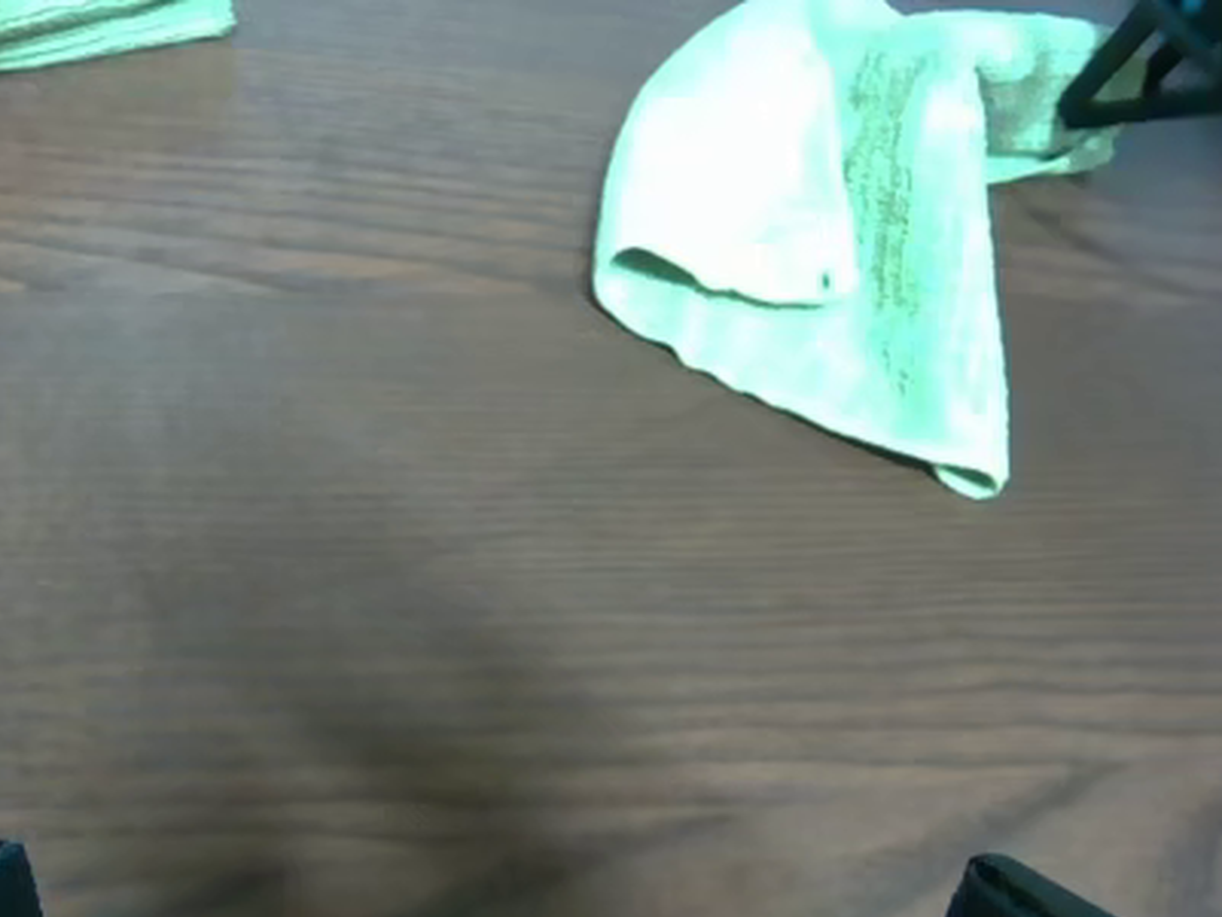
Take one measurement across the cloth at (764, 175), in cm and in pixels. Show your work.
Actual size ≈ 12.5 cm
Endpoints: (623, 130), (989, 247)
Size in pixels = √((989 − 623)² + (247 − 130)²) = 384 px
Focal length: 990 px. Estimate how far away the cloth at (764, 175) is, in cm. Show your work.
Depth = focal length × actual size ÷ size in pixels = 990 × 12.5 ÷ 384 = 32.2 cm
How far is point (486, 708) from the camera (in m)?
0.24
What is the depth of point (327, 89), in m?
0.38
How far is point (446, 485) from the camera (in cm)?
27.9
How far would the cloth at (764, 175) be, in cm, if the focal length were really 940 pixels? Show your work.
Depth = focal length × actual size ÷ size in pixels = 940 × 12.5 ÷ 384 = 30.6 cm
